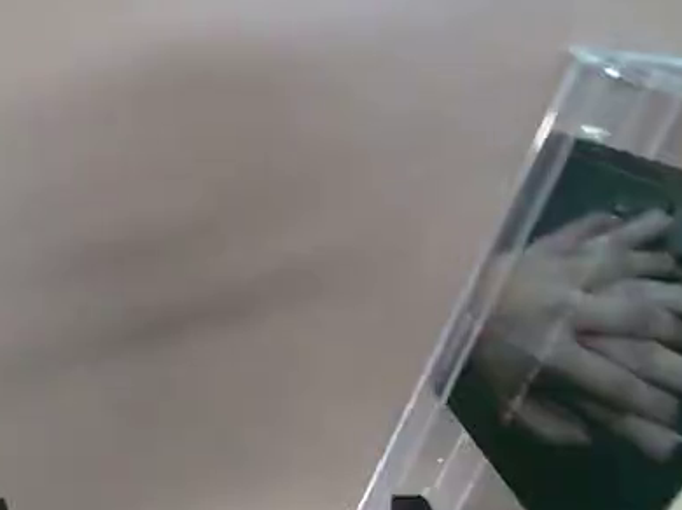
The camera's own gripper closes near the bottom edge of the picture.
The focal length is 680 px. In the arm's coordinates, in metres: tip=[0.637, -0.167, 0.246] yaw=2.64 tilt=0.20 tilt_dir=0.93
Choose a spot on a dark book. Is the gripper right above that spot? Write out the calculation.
Dark book: at (609, 351)
Going straight down, the gripper lands at: (241, 233)
Error right in the image ≈ 0.163 m
Error up in the image ≈ -0.026 m
Image right, in the arm's axes = (cos(yaw), sin(yaw)) = (cos(2.64), sin(2.64)) = (-0.877, 0.481)
Image up, in the arm's axes = (-sin(yaw), cos(yaw)) = (-0.481, -0.877)
Move = error right * image right + error up * image up = 0.163 * (-0.877, 0.481) + (-0.026) * (-0.481, -0.877) = (-0.130, 0.101) m
Goal = tip + move = (0.637, -0.167) + (-0.130, 0.101) = (0.507, -0.066) m
Length of the move = sqrt((-0.130)^2 + 0.101^2) = 0.165 m
Lined up (within 0.02 m)? 0.165 >= 0.02, so no
